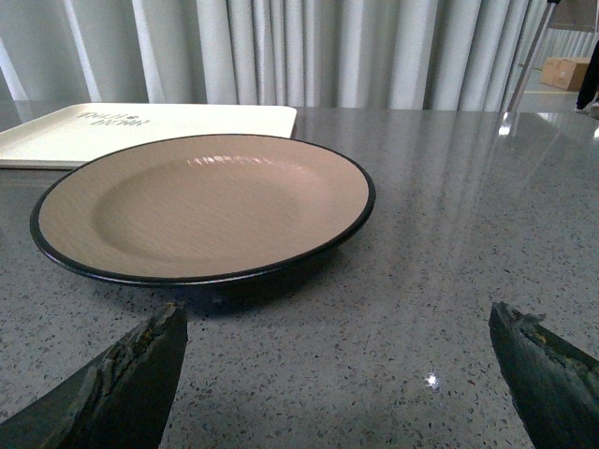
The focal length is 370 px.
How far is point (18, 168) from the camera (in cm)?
41.6
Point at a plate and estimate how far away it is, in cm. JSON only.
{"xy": [207, 200], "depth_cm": 30.3}
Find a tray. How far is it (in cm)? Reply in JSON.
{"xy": [141, 126], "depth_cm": 55.4}
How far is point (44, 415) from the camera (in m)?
0.061
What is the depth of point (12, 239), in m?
0.285
